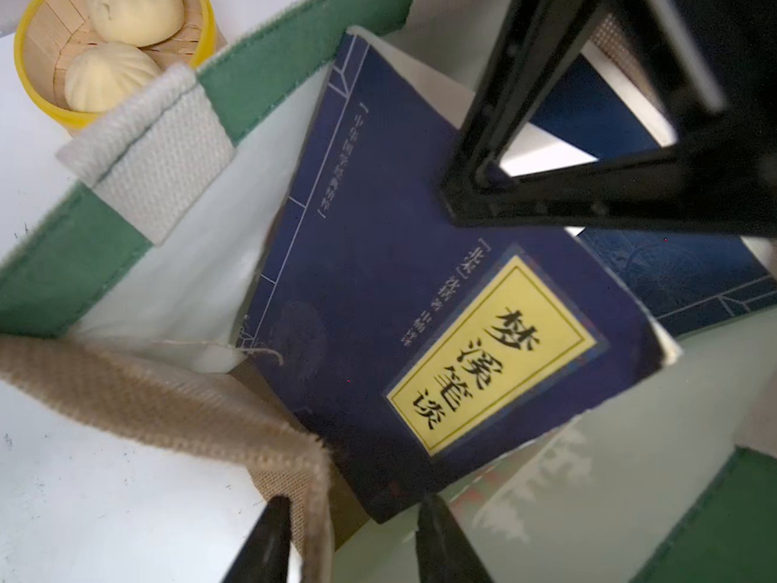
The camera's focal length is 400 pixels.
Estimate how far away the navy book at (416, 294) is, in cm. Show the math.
True span ≈ 13.0 cm
Edges: (303, 149), (529, 439)
Span in pixels = √((529 − 303)² + (439 − 149)²) = 368 px
Depth = focal length × true span / span in pixels = 400 × 13.0 / 368 = 14.1 cm
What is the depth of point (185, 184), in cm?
12.3
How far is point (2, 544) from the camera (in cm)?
29.1
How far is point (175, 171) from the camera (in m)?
0.12
